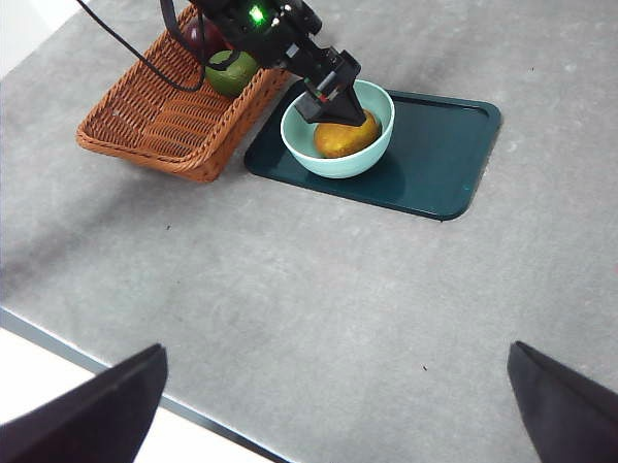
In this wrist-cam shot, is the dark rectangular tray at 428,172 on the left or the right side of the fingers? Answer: right
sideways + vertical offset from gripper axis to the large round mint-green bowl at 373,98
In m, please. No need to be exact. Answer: right: 0.04 metres, up: 0.04 metres
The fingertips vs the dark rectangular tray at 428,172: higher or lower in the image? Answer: lower
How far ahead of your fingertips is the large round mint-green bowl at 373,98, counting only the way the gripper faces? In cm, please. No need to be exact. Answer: 42 centimetres
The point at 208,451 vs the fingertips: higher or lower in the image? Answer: lower
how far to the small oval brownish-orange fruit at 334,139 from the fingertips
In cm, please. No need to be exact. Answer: 39 centimetres
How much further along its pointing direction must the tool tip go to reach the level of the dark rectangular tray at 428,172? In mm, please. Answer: 382 millimetres
